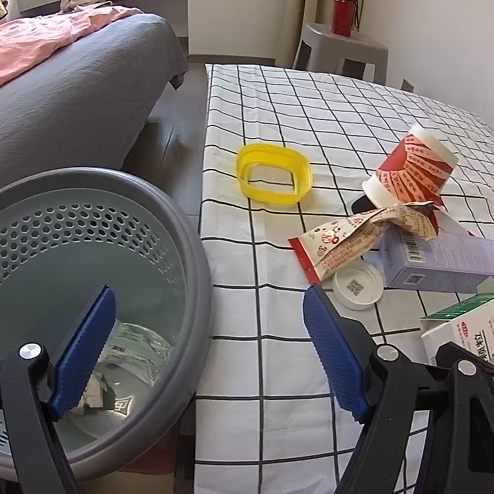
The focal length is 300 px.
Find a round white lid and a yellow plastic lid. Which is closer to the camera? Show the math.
Round white lid: at (358, 284), depth: about 20.6 cm
Yellow plastic lid: at (252, 155), depth: about 29.2 cm
Compare the depths: 20.6 < 29.2
Closer: round white lid
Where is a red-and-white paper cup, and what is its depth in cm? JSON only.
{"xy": [415, 171], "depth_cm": 20.2}
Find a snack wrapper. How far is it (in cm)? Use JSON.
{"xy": [336, 242], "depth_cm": 20.4}
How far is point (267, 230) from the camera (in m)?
0.240
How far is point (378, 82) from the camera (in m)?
0.864
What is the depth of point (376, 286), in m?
0.200
